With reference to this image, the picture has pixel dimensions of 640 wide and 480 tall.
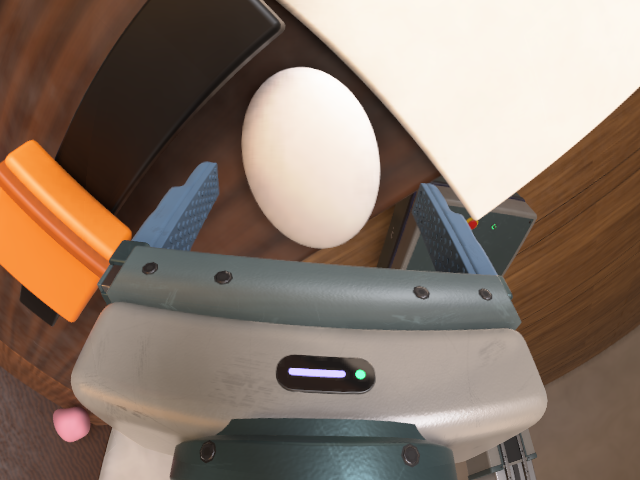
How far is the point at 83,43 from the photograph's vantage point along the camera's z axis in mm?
135

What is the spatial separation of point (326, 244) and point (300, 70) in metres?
0.126

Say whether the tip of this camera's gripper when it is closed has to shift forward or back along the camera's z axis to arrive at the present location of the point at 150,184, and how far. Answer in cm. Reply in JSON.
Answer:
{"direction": "forward", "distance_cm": 5.1}

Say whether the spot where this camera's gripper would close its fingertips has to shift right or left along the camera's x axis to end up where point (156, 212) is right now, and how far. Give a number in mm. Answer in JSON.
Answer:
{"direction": "left", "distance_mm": 66}

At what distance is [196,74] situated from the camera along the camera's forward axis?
0.385 feet

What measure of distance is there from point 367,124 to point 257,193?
0.086 meters

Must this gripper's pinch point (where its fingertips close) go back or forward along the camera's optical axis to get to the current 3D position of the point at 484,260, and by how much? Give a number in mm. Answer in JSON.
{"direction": "back", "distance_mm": 53}

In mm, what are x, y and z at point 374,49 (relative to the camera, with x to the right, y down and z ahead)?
(30, -105, 142)

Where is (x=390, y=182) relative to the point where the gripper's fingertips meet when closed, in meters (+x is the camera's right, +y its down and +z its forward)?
(0.053, -0.013, 0.054)

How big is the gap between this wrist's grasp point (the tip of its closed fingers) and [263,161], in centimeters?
4.0

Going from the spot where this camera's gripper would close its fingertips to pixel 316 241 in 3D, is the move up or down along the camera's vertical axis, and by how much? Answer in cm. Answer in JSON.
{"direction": "down", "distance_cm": 3.0}

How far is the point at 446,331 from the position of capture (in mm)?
66

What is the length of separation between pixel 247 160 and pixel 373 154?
7.8cm

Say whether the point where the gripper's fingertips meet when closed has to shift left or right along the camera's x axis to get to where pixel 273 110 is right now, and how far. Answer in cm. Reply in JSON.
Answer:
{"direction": "left", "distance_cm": 2.4}

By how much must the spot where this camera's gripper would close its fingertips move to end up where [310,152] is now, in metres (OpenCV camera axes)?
(-0.005, -0.019, 0.001)

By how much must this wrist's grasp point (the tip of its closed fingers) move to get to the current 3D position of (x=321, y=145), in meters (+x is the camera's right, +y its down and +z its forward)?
(0.002, -0.023, -0.002)

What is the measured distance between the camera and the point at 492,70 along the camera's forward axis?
0.143 metres

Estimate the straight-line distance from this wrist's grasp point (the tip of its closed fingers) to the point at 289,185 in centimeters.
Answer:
2.7

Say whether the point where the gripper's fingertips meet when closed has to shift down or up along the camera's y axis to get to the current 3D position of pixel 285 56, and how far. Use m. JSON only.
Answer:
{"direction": "up", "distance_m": 0.082}

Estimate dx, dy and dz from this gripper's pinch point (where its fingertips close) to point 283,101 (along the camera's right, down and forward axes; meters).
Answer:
(-0.019, -0.044, -0.014)
